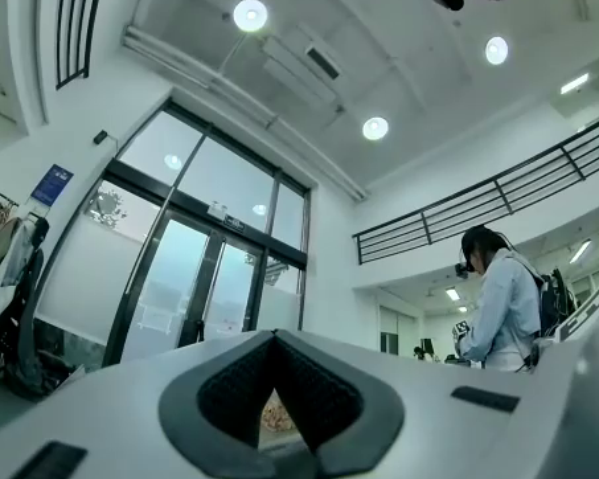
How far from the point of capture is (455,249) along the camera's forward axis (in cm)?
298.4

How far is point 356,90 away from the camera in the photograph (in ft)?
10.531

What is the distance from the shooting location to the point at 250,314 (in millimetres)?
2600

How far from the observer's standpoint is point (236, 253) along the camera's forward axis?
272.4 cm

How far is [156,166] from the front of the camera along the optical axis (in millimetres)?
2219

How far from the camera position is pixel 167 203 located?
215.2 centimetres

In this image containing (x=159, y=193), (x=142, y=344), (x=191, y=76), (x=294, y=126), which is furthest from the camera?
(x=294, y=126)

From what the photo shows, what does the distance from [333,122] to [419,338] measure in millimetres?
7297

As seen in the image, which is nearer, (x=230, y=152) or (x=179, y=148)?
(x=179, y=148)

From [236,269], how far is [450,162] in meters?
4.699

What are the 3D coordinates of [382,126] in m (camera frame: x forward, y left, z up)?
(3.572, -1.704, 2.224)

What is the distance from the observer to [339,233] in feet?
14.349

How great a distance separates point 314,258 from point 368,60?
3.669 metres

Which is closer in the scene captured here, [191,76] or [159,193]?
[159,193]

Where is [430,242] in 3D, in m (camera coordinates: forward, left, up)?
(3.361, -2.374, -0.068)

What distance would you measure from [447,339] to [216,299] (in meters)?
7.542

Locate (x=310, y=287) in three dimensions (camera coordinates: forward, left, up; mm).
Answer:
(3423, -190, -836)

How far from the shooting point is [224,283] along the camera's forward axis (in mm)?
2459

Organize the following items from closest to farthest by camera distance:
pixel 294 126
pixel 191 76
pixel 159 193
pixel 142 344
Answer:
pixel 142 344
pixel 159 193
pixel 191 76
pixel 294 126

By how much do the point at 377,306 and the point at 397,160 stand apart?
138.85 inches

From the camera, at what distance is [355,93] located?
3257 mm

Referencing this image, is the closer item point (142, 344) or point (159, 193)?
point (142, 344)

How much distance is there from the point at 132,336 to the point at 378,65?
525.8cm
